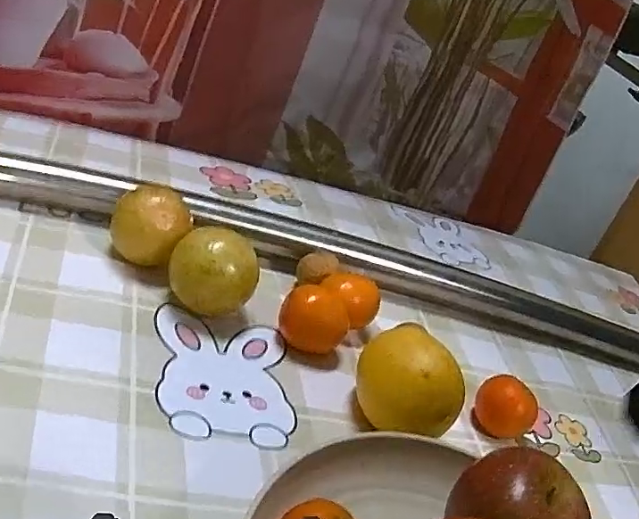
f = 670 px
Judging by eye, the spot at (142, 234) is 340 millimetres from the camera.
Relative to the camera, the spot at (377, 156) sits at a depth of 787 millimetres.
Between the spot at (377, 156) and the spot at (289, 340), the distance is 479 millimetres.
Between the spot at (268, 508) and the spot at (230, 23), the one lying at greater depth is the spot at (230, 23).
Of the spot at (289, 340) and the spot at (20, 412), the camera is closer to the spot at (20, 412).
The estimated distance from the spot at (142, 234) to the spot at (230, 23) is 383 millimetres.
The scene depth at the spot at (480, 15) is 713 millimetres.
